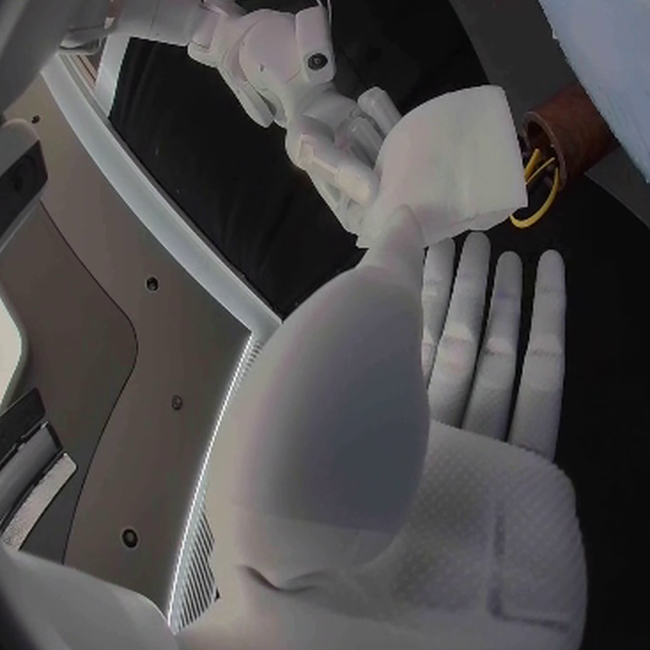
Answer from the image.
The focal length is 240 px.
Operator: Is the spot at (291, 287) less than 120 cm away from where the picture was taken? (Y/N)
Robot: N
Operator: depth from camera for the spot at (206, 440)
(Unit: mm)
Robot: 1200 mm
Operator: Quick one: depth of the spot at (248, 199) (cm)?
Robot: 123.4 cm
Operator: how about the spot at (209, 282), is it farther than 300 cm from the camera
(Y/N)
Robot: N
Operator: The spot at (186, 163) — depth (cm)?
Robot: 115.0 cm
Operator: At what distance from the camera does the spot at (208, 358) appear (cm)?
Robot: 133.9 cm
